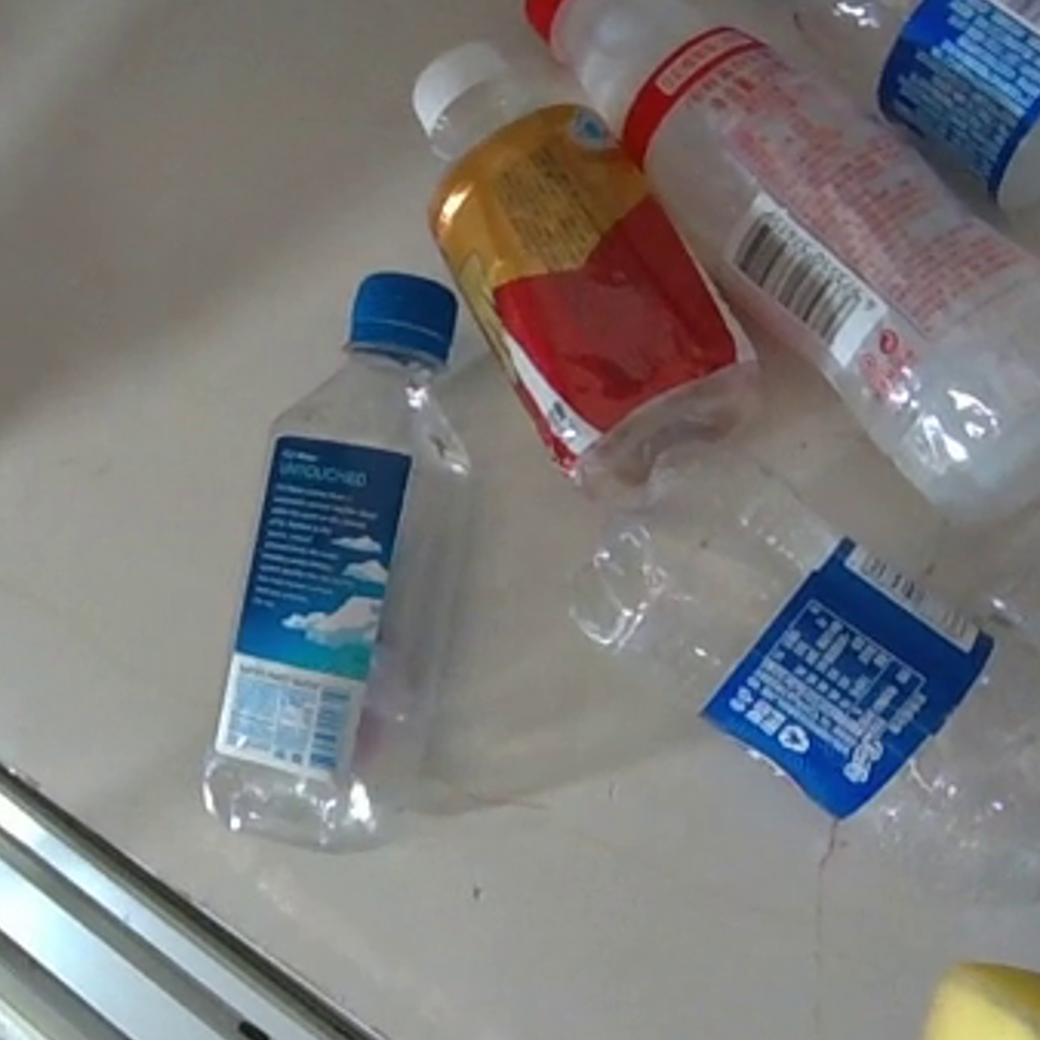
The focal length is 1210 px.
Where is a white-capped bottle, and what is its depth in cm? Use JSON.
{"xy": [583, 296], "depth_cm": 30.4}
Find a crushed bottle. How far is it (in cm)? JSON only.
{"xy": [890, 696], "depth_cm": 26.6}
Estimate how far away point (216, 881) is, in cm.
38.6
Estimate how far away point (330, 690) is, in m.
0.322
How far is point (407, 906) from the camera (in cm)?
36.1
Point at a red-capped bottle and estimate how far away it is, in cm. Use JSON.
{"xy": [829, 232], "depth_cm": 28.6}
